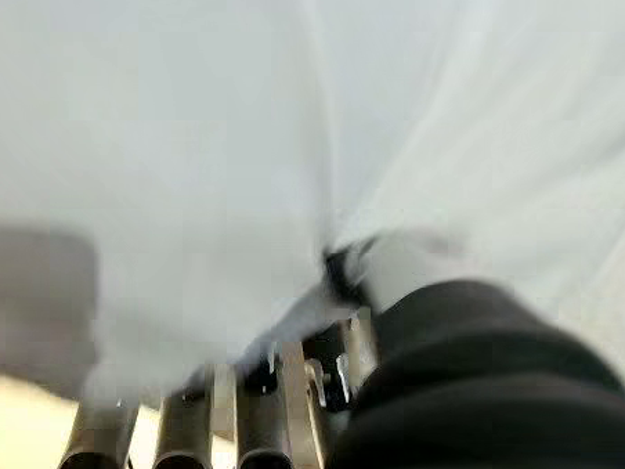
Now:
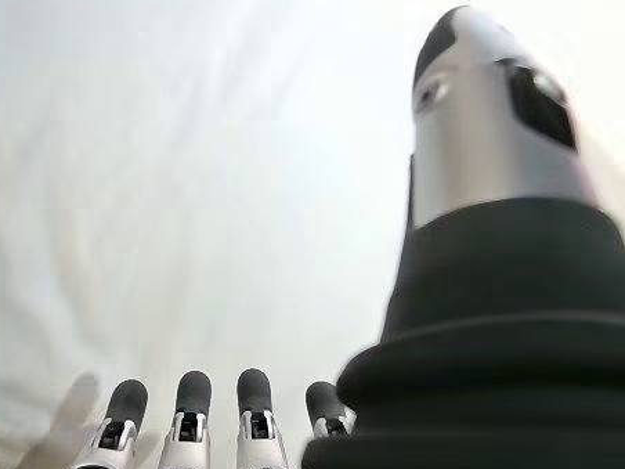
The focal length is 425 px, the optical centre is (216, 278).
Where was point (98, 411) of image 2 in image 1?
[98, 234]
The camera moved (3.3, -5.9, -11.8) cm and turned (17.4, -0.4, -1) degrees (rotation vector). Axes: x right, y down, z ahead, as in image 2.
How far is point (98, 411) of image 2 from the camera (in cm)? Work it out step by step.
In image 1: (98, 234)
Lens distortion: small
Without the rotation = (98, 234) rotated by (-17.4, 0.4, 1) degrees = (99, 362)
Parallax in y = 362 - 411 = -49 px
Pixels from centre = 362 - 278 = 84 px
Depth = (focal length * move down - pixels from centre * move ahead) / parallax = (425 * (-5.9) - 84 * (-11.8)) / (-49) = (-2507.5 - (-991.2)) / (-49) = -1516.3 / (-49) = 30.9 cm
